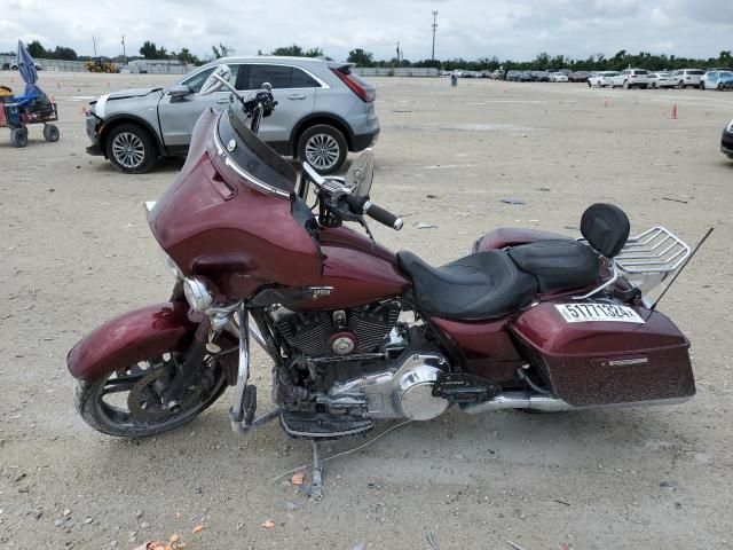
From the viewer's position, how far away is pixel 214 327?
7.97 ft

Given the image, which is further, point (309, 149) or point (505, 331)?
point (309, 149)

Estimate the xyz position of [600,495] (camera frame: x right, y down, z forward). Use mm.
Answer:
(1075, 1012, 2787)

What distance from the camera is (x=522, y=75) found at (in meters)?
64.0

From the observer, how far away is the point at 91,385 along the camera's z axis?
2.79 meters

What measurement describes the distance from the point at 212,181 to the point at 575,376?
5.76ft

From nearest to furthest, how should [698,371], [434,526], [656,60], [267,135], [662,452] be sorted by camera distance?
[434,526] < [662,452] < [698,371] < [267,135] < [656,60]

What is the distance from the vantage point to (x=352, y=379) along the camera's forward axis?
2732 mm

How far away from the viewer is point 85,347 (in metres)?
2.78

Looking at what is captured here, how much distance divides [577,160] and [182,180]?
962 centimetres

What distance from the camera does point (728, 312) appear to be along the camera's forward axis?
4473 millimetres

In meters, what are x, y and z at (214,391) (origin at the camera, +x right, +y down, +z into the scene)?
(-0.79, 0.60, 3.15)

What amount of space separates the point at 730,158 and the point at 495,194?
4.97 metres

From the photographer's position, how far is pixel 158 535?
254cm

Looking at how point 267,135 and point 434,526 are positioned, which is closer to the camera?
point 434,526

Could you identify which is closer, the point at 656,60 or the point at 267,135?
the point at 267,135

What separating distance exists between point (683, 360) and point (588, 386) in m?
0.47

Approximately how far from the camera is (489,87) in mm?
43250

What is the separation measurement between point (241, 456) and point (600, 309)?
1.85 meters

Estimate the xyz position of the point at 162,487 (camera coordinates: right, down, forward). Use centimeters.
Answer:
(-94, 98, 280)

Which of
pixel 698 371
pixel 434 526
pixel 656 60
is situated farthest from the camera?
pixel 656 60

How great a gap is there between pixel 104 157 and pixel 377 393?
28.2ft

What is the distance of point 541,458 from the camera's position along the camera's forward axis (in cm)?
304
